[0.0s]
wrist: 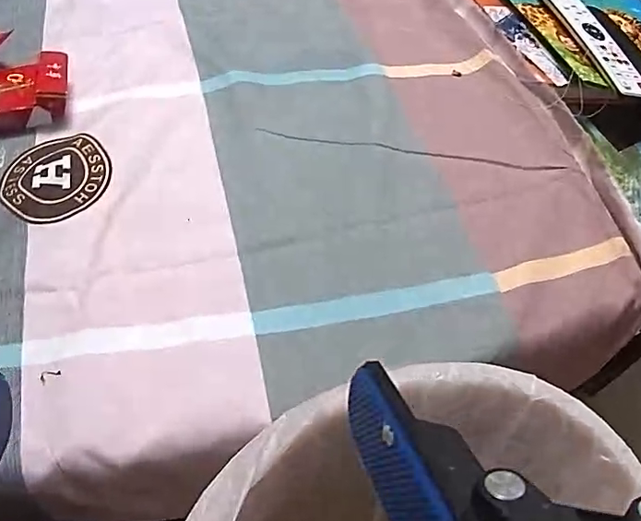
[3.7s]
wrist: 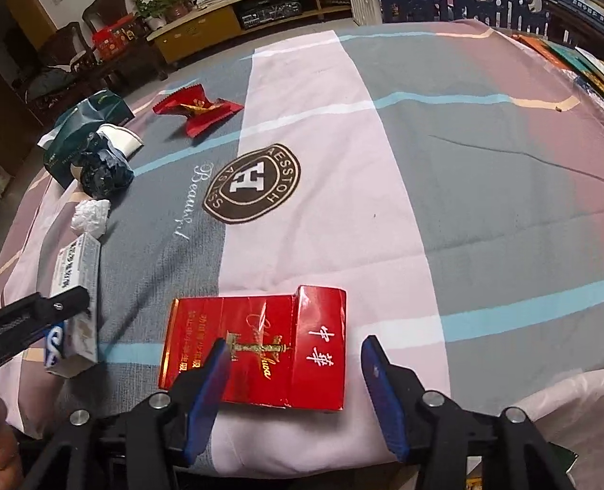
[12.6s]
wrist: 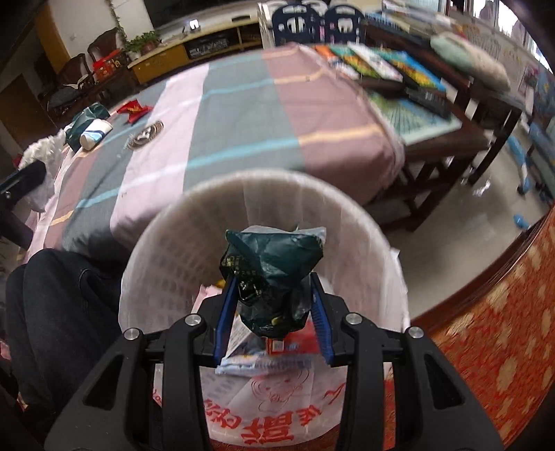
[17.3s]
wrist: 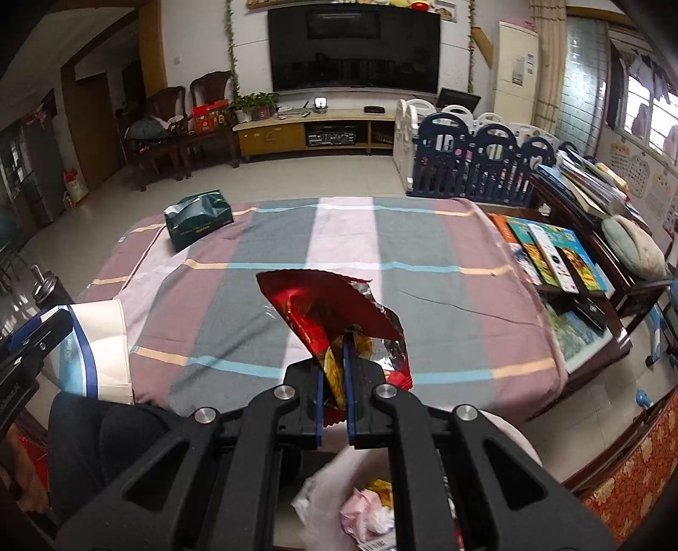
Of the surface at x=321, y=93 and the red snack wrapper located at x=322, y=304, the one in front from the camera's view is the red snack wrapper located at x=322, y=304.
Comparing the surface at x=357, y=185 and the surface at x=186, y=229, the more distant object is the surface at x=357, y=185.
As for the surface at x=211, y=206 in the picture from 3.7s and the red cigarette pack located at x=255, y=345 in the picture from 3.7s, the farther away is the surface at x=211, y=206 in the picture from 3.7s.
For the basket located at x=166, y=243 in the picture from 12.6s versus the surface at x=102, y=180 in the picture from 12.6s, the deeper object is the surface at x=102, y=180 in the picture from 12.6s.
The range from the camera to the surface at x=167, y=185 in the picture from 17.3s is 219 cm.
